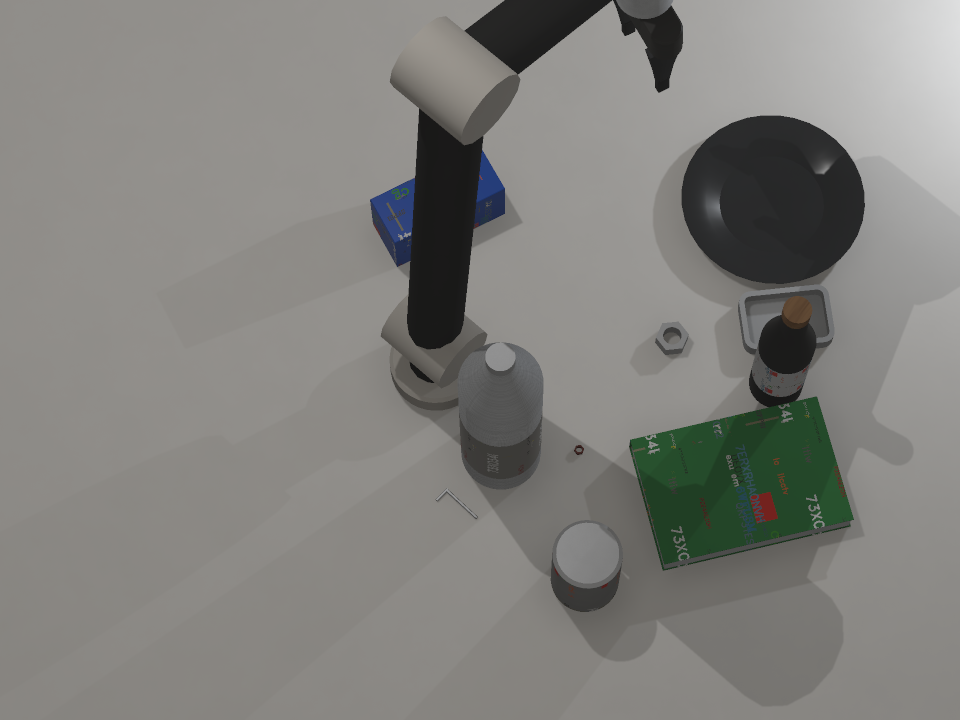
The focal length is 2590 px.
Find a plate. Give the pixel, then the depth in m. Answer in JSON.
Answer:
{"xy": [773, 199], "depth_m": 2.957}

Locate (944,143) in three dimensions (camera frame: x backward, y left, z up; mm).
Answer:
(-2983, -535, 249)

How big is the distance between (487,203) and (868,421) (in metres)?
0.488

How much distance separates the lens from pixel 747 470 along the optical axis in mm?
2825

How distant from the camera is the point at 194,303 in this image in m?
2.926

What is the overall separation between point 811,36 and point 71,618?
42.63 inches

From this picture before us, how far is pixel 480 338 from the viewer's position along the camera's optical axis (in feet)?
9.132

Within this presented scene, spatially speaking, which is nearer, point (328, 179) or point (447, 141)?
point (447, 141)

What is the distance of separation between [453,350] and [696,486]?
1.017 ft

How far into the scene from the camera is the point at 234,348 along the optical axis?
2907mm

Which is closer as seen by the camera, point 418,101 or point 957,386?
point 418,101

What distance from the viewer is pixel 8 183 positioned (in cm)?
297.7

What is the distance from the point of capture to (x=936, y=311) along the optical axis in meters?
2.914

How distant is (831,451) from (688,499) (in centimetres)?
16.7

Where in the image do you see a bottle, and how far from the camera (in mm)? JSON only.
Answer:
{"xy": [500, 415], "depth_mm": 2622}

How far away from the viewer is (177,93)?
301.4 centimetres

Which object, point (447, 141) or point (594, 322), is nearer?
point (447, 141)

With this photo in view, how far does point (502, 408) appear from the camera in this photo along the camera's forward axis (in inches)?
102.97

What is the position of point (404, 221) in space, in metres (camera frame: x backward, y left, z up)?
(-2.878, 0.084, 0.154)
